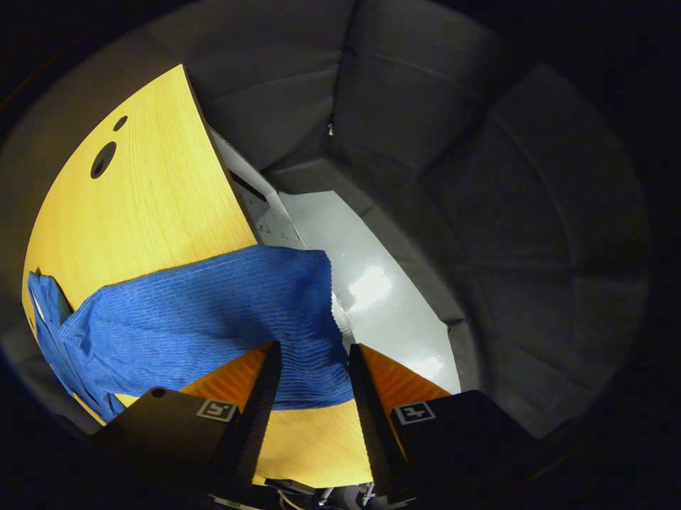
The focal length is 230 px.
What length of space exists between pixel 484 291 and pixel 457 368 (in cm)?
58.4

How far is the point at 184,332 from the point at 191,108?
22.3 centimetres

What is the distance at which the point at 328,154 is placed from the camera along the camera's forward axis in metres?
0.73

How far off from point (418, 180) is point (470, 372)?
3.257ft

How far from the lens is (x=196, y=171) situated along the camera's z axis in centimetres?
13.1

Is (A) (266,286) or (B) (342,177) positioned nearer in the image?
(A) (266,286)

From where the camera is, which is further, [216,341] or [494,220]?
[494,220]

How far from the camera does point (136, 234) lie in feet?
0.42

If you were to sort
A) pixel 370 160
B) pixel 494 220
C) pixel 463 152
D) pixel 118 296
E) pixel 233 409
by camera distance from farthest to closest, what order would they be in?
pixel 370 160, pixel 494 220, pixel 463 152, pixel 118 296, pixel 233 409

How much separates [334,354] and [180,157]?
20.0 centimetres

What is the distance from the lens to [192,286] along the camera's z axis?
0.12 metres

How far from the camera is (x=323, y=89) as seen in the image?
0.39 meters

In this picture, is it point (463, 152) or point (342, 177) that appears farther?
point (342, 177)

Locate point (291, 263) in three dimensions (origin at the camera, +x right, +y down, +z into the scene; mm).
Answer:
(-29, 6, 132)

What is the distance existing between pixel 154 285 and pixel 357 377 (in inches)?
6.07

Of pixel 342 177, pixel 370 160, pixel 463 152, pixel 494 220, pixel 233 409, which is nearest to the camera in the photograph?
pixel 233 409

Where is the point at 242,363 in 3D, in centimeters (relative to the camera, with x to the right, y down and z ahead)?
(-4.9, 6.6, 9.9)

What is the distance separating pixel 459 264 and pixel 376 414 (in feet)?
2.38

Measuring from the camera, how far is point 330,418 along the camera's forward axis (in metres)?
0.15

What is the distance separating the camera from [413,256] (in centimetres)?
82.4

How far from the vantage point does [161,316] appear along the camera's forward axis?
12.4 cm

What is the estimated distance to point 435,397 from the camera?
7.6 cm

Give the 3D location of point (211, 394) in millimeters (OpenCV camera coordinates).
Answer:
(-53, 69, 68)
